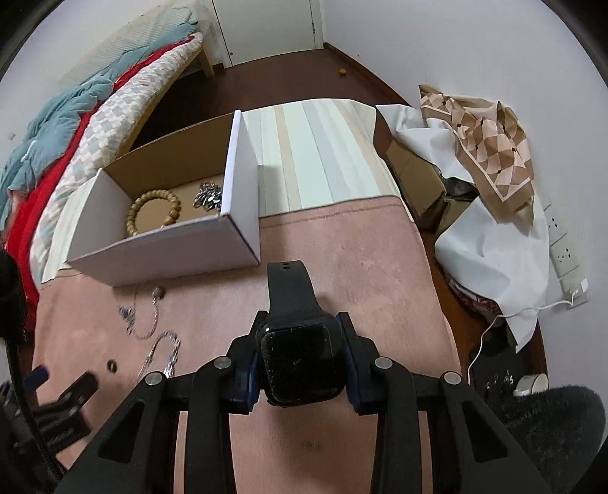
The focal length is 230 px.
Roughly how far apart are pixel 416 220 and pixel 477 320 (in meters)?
0.342

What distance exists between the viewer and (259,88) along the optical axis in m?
1.180

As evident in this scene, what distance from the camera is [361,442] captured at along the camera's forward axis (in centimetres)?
11.8

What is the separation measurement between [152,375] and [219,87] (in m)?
1.864

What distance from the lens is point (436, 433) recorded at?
0.168ft

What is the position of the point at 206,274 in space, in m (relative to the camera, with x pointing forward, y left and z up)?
(0.182, 0.079, -0.014)

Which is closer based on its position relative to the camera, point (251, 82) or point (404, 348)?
point (404, 348)

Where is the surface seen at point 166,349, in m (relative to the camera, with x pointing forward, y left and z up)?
(0.158, 0.111, -0.074)

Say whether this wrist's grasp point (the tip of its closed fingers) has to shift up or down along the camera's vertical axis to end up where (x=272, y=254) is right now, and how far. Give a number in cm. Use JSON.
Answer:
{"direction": "up", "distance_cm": 4.0}

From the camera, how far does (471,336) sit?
492mm

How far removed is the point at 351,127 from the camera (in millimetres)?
243

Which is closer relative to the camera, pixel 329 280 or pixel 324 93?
pixel 329 280

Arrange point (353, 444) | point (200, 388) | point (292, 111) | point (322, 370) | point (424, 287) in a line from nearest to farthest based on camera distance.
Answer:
point (200, 388) → point (322, 370) → point (353, 444) → point (424, 287) → point (292, 111)

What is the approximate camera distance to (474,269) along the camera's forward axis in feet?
1.440

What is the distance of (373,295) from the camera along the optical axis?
0.161 m

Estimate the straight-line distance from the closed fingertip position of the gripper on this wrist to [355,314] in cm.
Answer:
4.6

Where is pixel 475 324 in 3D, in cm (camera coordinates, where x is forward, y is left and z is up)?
(50.3, -48.5, -18.5)

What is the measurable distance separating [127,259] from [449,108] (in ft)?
2.749

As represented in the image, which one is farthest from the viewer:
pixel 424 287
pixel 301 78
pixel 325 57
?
pixel 325 57

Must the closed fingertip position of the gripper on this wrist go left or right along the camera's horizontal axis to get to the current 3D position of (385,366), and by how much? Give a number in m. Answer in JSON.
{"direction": "right", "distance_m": 0.029}

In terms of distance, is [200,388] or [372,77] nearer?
[200,388]

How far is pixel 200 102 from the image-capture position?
121.3 cm

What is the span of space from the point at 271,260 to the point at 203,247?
5.5 cm

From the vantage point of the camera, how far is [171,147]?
0.598ft

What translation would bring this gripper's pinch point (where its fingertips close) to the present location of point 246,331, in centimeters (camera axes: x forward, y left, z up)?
(3.1, 4.1, -1.6)

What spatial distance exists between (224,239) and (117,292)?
0.508 feet

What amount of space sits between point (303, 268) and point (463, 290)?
52.3cm
